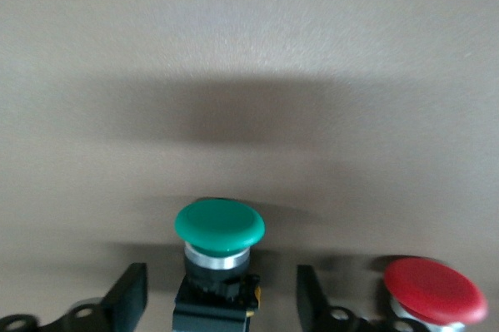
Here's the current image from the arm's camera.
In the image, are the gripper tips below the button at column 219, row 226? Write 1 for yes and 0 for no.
1
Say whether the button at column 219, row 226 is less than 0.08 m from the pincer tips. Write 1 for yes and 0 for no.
1
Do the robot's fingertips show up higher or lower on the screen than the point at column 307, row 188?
lower
